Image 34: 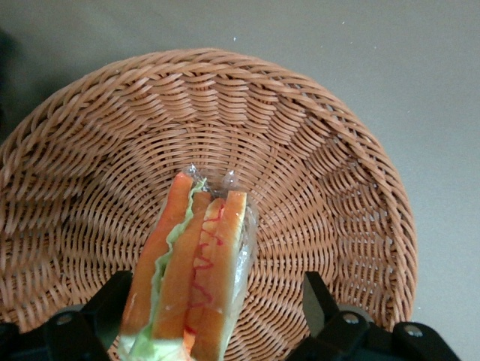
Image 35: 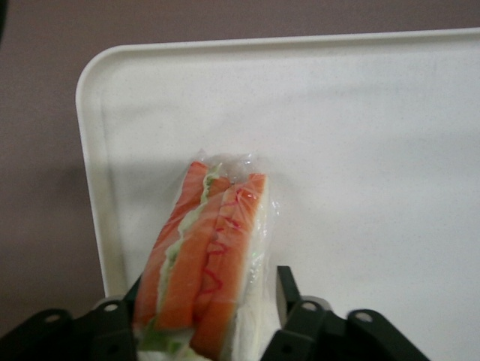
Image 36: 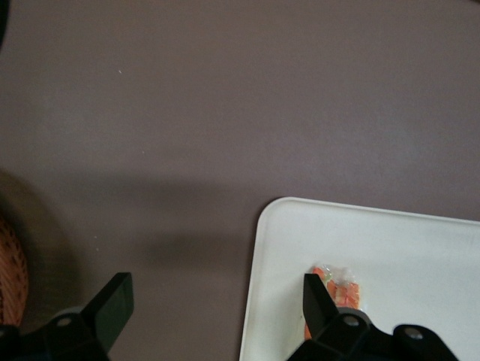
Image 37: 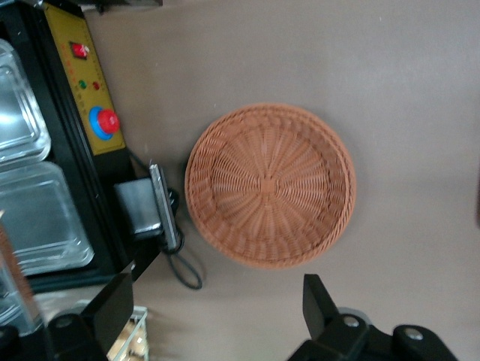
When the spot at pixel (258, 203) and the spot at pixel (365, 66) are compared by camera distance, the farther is the spot at pixel (258, 203).
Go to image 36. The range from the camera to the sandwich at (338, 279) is 31.6 cm.
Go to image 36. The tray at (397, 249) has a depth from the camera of 31.2 cm.
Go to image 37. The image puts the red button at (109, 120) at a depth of 49.1 cm.
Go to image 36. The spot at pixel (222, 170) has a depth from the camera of 31.5 cm.
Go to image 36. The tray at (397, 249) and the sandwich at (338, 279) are 7.1 cm apart.
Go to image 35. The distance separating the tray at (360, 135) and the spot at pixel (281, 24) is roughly 9.0 cm.
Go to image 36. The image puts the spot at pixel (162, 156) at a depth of 31.6 cm.
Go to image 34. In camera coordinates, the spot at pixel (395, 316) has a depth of 19.8 cm.
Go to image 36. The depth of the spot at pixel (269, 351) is 32.3 cm.
